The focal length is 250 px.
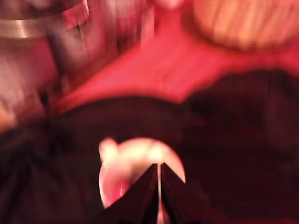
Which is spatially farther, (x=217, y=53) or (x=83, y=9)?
(x=217, y=53)

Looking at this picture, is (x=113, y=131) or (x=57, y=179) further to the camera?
(x=113, y=131)

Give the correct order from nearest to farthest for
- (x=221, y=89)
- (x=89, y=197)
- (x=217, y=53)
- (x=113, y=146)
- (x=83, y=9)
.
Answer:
(x=113, y=146)
(x=89, y=197)
(x=83, y=9)
(x=221, y=89)
(x=217, y=53)

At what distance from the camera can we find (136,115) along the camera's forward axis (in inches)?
13.32

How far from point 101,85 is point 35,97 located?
10.6cm

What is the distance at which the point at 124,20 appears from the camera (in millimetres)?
414

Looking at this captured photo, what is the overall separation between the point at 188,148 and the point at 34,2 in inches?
10.67

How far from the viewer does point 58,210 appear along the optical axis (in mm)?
283

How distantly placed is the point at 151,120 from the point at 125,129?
0.038 meters

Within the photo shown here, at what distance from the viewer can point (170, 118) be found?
1.118ft

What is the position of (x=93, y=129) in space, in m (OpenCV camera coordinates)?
(-0.073, 0.023, 0.327)

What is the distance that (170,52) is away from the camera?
46.4 cm

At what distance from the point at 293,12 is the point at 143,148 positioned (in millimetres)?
363

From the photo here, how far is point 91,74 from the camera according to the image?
0.412 m

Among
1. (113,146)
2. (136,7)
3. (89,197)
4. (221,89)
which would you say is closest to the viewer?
(113,146)

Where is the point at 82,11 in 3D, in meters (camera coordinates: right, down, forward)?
(-0.087, -0.131, 0.328)

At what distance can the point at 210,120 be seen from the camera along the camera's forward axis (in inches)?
13.22

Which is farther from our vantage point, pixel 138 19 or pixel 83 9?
pixel 138 19

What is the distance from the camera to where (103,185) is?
9.14 inches

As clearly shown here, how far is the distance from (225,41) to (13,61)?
1.211 feet

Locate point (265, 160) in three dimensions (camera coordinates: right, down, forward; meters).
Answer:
(0.144, 0.061, 0.312)

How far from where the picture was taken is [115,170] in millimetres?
252

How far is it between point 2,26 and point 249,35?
1.301 ft
